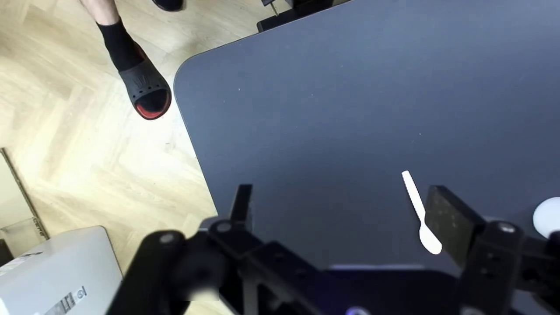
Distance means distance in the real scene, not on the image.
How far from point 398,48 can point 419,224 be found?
28.2 cm

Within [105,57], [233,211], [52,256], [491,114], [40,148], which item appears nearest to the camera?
[233,211]

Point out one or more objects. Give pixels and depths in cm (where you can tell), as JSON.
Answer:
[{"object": "mug", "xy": [548, 216]}, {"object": "spoon", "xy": [418, 205], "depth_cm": 52.4}]

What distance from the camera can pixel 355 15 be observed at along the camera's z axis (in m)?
0.474

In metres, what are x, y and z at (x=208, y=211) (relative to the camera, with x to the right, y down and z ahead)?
(-0.310, 0.220, 1.370)

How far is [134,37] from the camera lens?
48.85 inches

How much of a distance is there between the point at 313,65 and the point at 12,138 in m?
1.468

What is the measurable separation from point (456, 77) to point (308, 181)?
273 millimetres

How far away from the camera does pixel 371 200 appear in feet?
1.732

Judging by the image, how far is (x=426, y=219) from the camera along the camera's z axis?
161 millimetres

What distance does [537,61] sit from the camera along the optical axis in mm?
470

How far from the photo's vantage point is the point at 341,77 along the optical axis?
49.3 cm

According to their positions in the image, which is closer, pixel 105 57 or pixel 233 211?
pixel 233 211

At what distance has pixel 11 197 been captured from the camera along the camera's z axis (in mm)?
1389

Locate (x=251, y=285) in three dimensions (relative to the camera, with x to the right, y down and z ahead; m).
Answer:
(-0.009, 0.038, 0.096)

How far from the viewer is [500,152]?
499mm

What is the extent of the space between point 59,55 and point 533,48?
4.946 ft

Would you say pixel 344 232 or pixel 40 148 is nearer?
pixel 344 232
